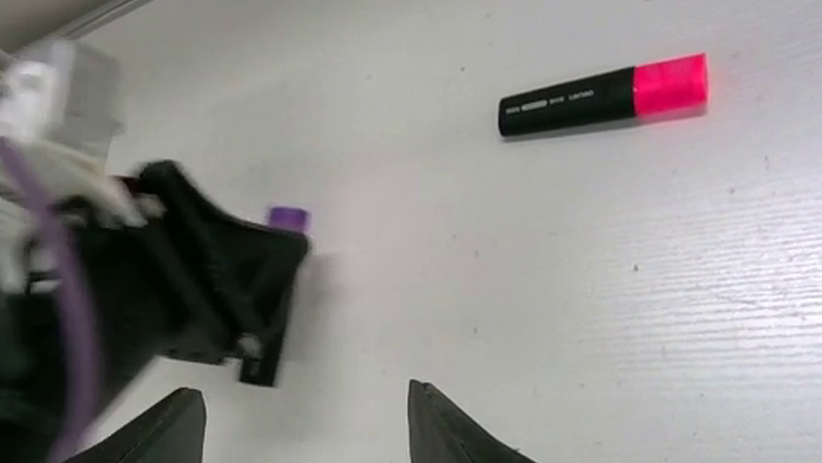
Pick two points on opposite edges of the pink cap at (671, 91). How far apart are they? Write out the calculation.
True span ≈ 2.4 cm
Opposite edges: (666, 61), (675, 109)
Span in pixels = √((675 - 666)² + (109 - 61)²) = 49 px
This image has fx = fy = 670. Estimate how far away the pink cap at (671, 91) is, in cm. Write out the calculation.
Depth = focal length · true span / span in pixels = 670 · 2.4 / 49 = 32.8 cm
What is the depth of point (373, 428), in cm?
38.8
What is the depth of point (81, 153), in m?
0.245
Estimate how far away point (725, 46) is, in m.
0.329
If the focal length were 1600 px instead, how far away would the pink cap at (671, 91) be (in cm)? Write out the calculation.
Depth = focal length · true span / span in pixels = 1600 · 2.4 / 49 = 78.4 cm
